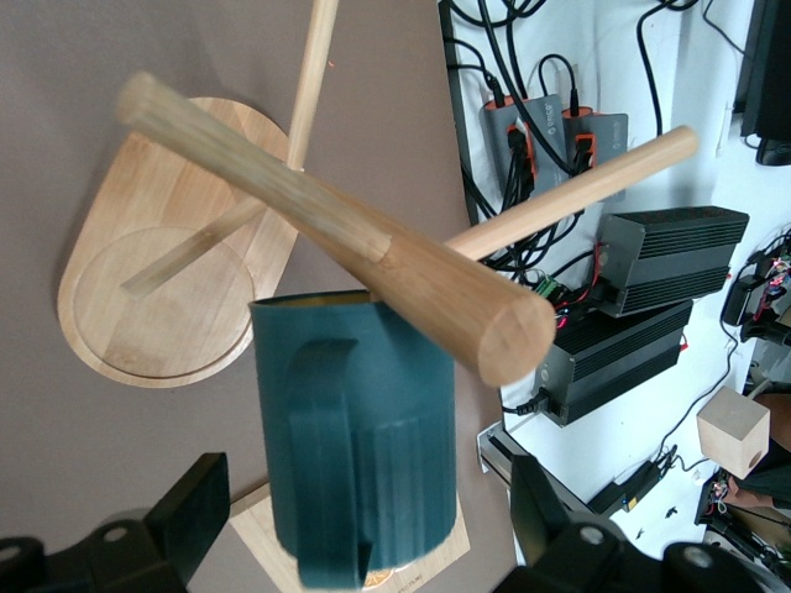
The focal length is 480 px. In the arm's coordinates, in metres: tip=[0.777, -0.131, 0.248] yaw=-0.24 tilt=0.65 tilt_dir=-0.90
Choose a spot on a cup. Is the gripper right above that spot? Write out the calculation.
Cup: pixel (359, 431)
Going straight down, the gripper lands at: (369, 482)
Gap right in the image ≈ -0.003 m
Gap up in the image ≈ 0.023 m
Image right, in the arm's axes = (cos(yaw), sin(yaw)) = (cos(-0.24), sin(-0.24)) = (0.971, -0.238)
Image up, in the arm's axes = (-sin(yaw), cos(yaw)) = (0.238, 0.971)
Move = gap right × image right + gap up × image up = -0.003 × (0.971, -0.238) + 0.023 × (0.238, 0.971) = (0.003, 0.023) m
Target = tip + move = (0.777, -0.131) + (0.003, 0.023) = (0.780, -0.108) m
Length of the move = √(0.003² + 0.023²) = 0.023 m
Lined up (within 0.02 m)? 0.023 ≥ 0.02, so no
